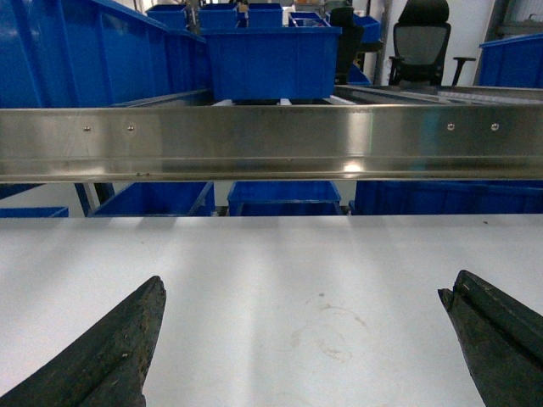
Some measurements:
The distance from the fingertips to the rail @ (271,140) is 371 mm.
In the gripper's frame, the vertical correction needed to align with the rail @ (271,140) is 79 mm down.
